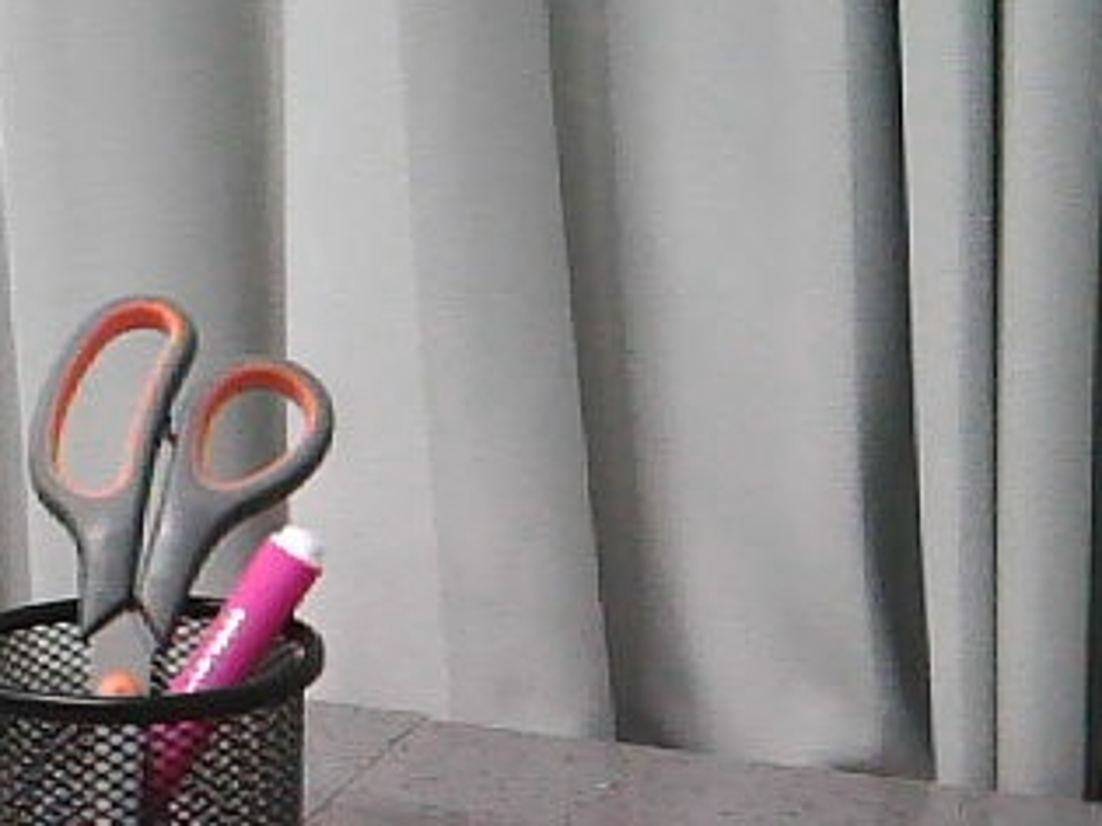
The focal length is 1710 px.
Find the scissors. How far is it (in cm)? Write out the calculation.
Position in the image: (138, 568)
Edges: (40, 407), (215, 541)
Span in the image = sqrt((215 - 40)**2 + (541 - 407)**2) = 220 px
Real span ~ 6.0 cm
Depth = focal length * real span / span in the image = 1710 * 6.0 / 220 = 46.6 cm
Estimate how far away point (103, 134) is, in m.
0.661
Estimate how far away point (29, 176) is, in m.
0.666
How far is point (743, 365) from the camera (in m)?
0.625
